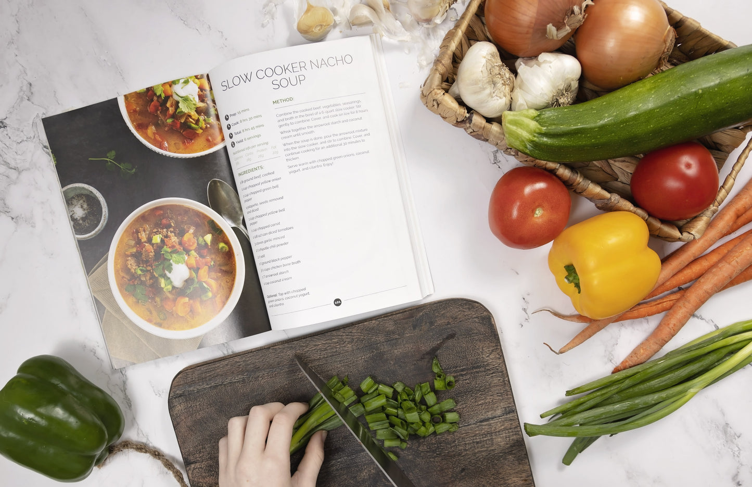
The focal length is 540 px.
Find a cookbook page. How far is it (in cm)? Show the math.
Location: (319, 180)
Opposite edges: (288, 47), (349, 314)
Size in pixels = √((349 - 288)² + (314 - 47)²) = 274 px
Real size ≈ 25.2 cm
Distance = focal length · real size / size in pixels = 540 · 25.2 / 274 = 49.7 cm
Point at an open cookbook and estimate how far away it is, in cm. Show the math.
Location: (243, 200)
Opposite edges: (75, 236), (403, 161)
Size in pixels = √((403 - 75)² + (236 - 161)²) = 336 px
Real size ≈ 31.4 cm
Distance = focal length · real size / size in pixels = 540 · 31.4 / 336 = 50.5 cm
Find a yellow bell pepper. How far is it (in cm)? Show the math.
Location: (604, 264)
Opposite edges: (559, 287), (647, 238)
Size in pixels = √((647 - 559)² + (287 - 238)²) = 101 px
Real size ≈ 8.5 cm
Distance = focal length · real size / size in pixels = 540 · 8.5 / 101 = 45.4 cm
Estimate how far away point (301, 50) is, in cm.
49.0
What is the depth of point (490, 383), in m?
0.511
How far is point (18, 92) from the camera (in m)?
0.523
